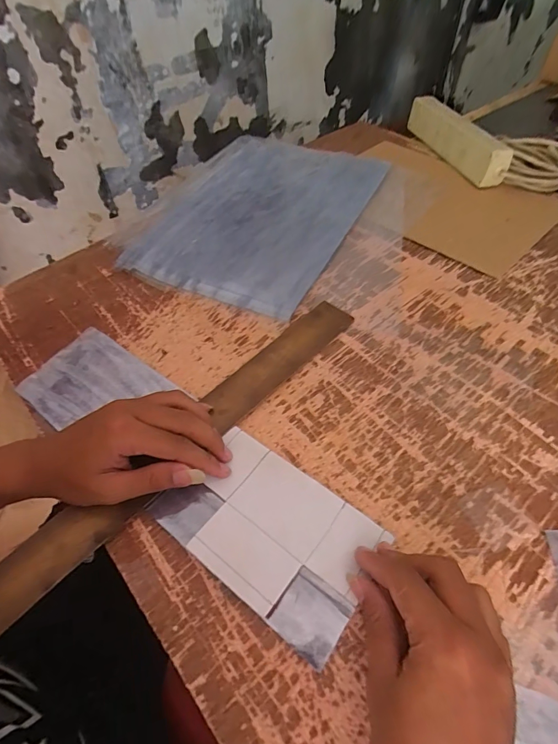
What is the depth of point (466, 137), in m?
0.639
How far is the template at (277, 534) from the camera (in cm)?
31.1
